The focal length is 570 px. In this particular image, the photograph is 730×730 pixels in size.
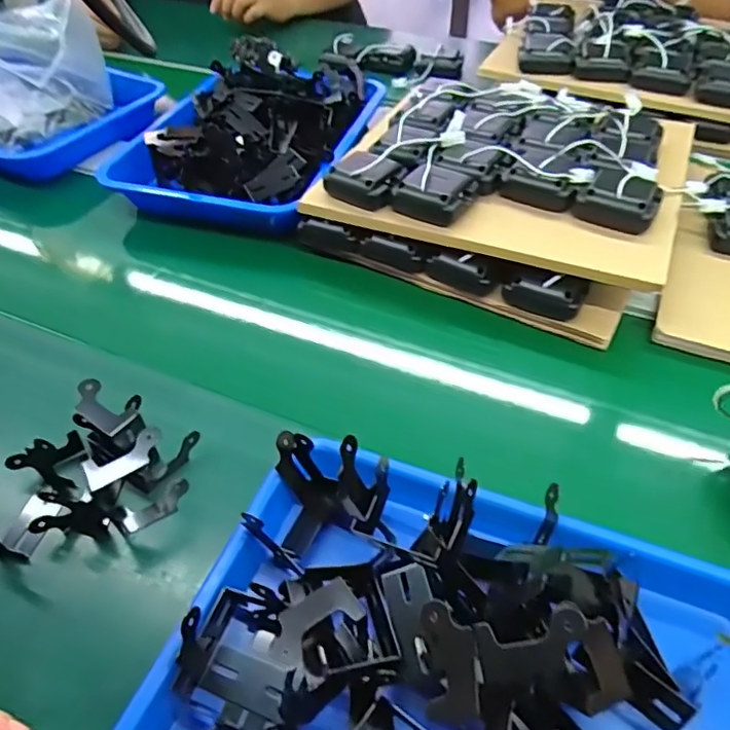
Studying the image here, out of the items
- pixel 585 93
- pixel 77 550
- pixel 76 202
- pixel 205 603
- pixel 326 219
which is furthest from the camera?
pixel 76 202

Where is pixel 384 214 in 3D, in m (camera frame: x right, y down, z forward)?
(0.019, -0.152, 0.579)

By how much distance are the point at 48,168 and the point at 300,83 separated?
0.341 m

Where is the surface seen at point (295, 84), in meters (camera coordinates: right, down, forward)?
(-0.089, -0.360, 0.739)

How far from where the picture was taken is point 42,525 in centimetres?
39.0

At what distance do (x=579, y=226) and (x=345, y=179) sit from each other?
0.230 m

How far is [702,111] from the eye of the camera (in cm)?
73.5

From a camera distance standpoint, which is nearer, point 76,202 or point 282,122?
point 282,122

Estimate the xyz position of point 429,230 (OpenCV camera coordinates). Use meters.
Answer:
(0.062, -0.129, 0.553)

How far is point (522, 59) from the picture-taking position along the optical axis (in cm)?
79.6

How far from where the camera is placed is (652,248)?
526mm

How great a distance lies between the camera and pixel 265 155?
640mm

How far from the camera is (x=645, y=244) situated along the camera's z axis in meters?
0.531

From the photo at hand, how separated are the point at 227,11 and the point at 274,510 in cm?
99.5

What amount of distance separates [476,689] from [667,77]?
767mm

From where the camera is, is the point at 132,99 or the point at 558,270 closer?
the point at 558,270

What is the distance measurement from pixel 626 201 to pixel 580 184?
4.9 cm

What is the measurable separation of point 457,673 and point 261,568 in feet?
0.496

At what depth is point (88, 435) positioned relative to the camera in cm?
42.9

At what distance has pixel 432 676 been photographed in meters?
0.290

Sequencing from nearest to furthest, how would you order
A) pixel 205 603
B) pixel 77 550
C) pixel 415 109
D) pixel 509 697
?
pixel 509 697 → pixel 205 603 → pixel 77 550 → pixel 415 109

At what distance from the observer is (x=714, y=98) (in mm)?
731

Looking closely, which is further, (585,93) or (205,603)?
(585,93)
